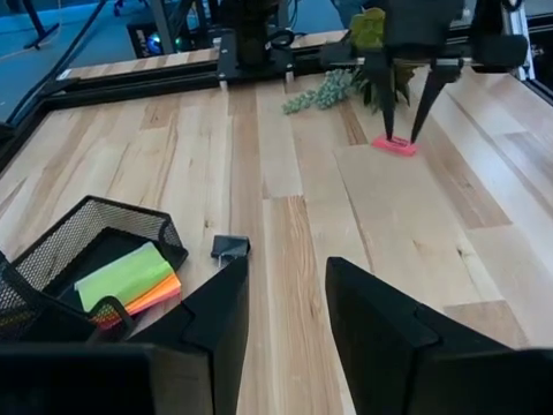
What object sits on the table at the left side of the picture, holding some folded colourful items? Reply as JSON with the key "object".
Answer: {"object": "black mesh basket"}
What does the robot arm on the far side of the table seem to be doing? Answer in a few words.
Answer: Gripping a small pink object
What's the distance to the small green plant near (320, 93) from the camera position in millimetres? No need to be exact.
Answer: 548 mm
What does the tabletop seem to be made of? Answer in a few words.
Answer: Light wood planks
